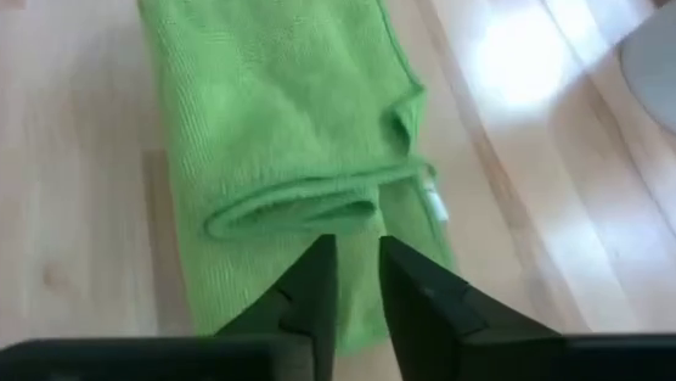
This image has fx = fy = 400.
Question: Is the camera closer to point (468, 359) than to point (48, 144)? True or false?
Answer: true

Question: How far does the camera sit from point (97, 269)? Round it.
Answer: Close to 15 centimeters.

Question: In terms of distance to the camera, which is greater: point (75, 265) or point (647, 11)?
Answer: The more distant is point (647, 11).

Question: In terms of depth, which comes first from the camera: point (445, 207) or point (227, 233)?
Answer: Point (227, 233), by the look of it.

Question: In three-dimensional space, how far apart are point (445, 207) and point (48, 144)? Round it.
Answer: roughly 18 centimeters

